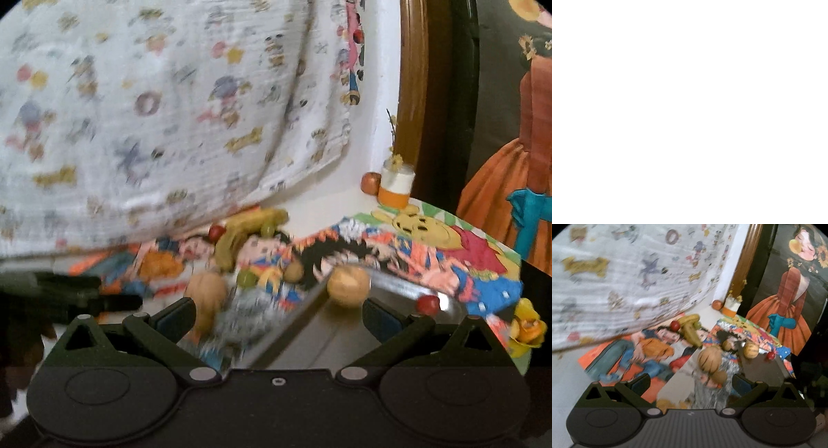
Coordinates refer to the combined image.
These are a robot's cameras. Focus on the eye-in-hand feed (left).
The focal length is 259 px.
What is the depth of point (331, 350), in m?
0.252
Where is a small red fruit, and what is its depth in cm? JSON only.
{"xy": [428, 304], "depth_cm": 27.7}
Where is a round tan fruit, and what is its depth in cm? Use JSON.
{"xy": [348, 286], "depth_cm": 28.6}
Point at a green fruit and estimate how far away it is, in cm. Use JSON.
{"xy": [248, 277], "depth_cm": 33.3}
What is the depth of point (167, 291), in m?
0.316
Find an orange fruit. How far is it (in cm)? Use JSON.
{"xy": [371, 182], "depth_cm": 63.3}
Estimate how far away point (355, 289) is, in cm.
28.4
